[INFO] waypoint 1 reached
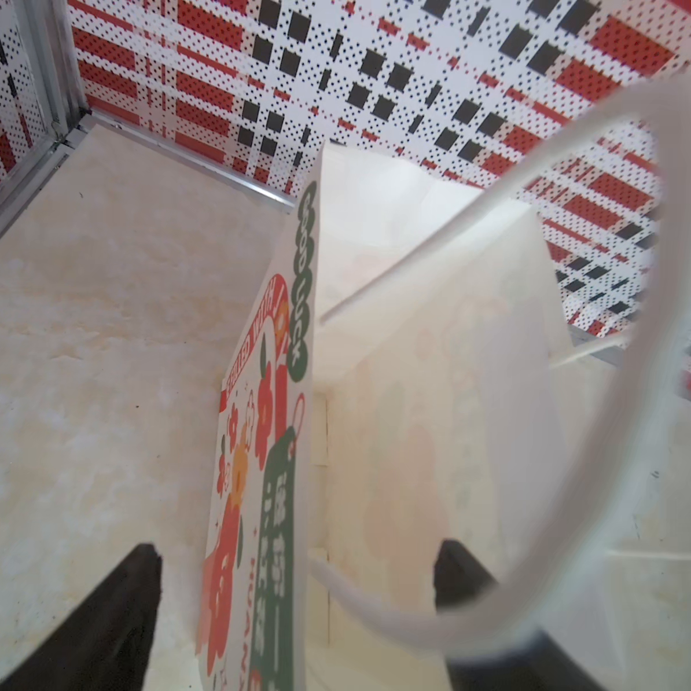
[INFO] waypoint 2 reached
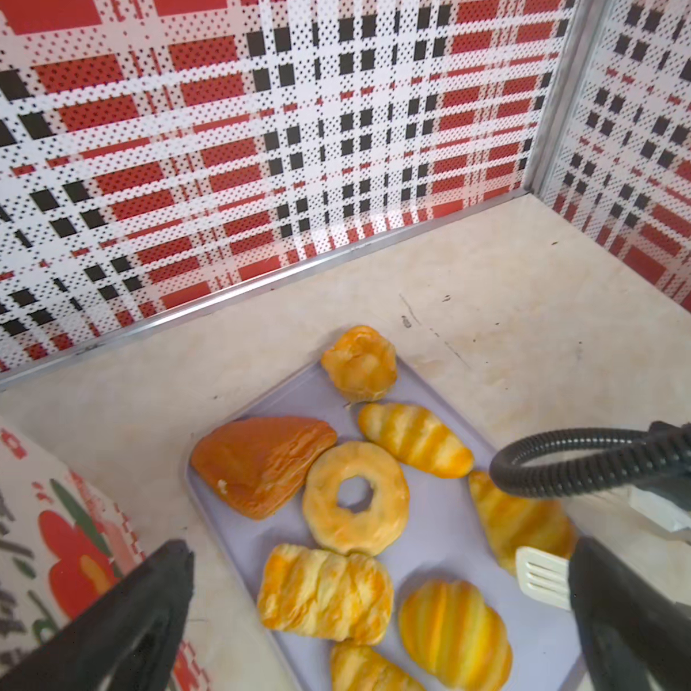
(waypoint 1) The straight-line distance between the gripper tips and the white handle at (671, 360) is 8.2 cm.
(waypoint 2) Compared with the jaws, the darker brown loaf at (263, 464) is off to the left.
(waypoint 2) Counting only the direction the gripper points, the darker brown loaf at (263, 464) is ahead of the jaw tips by 22.2 cm.
